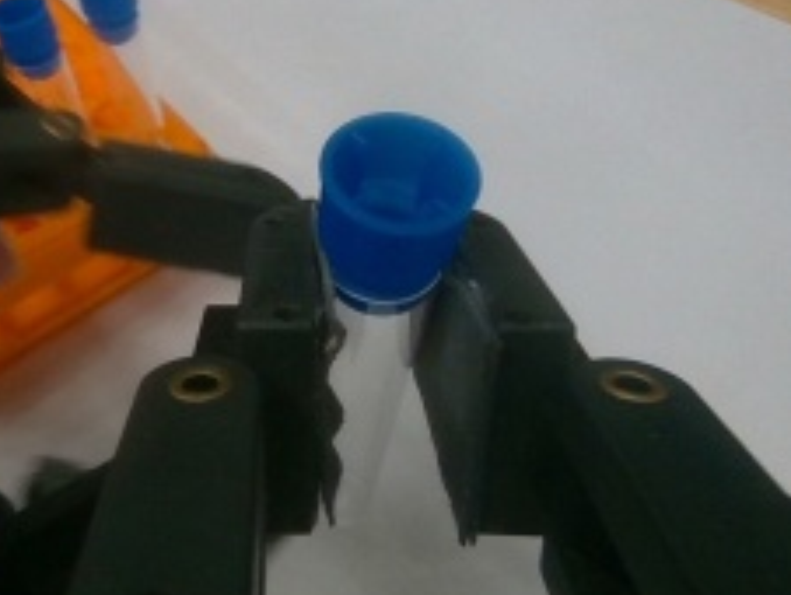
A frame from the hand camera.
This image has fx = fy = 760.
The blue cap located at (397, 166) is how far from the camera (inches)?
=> The depth is 2.8 inches.
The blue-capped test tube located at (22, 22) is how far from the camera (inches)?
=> The depth is 7.7 inches.
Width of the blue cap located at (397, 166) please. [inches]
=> I'd say 0.5 inches.
